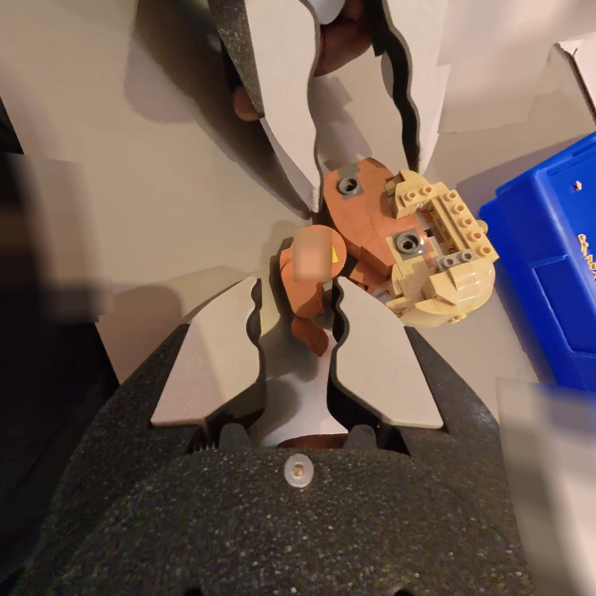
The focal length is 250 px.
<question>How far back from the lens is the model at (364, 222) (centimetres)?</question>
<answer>The camera is 13.9 centimetres from the model at (364, 222).</answer>
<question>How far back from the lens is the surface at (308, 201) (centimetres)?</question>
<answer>The camera is 14.8 centimetres from the surface at (308, 201).</answer>
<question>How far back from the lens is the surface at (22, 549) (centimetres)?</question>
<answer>The camera is 13.3 centimetres from the surface at (22, 549).</answer>
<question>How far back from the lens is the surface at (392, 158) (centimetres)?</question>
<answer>The camera is 19.7 centimetres from the surface at (392, 158).</answer>
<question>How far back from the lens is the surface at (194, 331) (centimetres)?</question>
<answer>The camera is 8.9 centimetres from the surface at (194, 331).</answer>
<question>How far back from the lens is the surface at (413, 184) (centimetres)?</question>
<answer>The camera is 13.2 centimetres from the surface at (413, 184).</answer>
